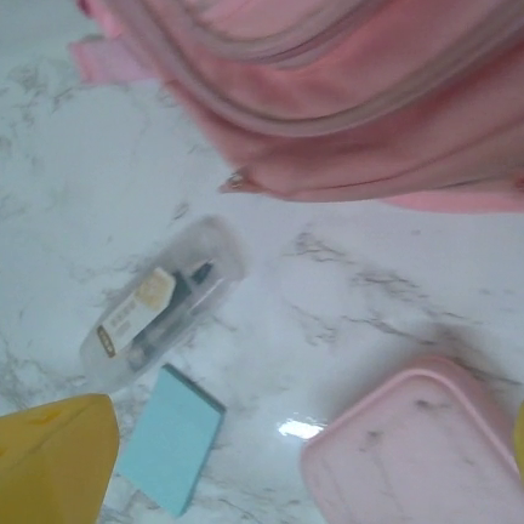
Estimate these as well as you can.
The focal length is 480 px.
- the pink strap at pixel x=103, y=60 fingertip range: 30.6 cm
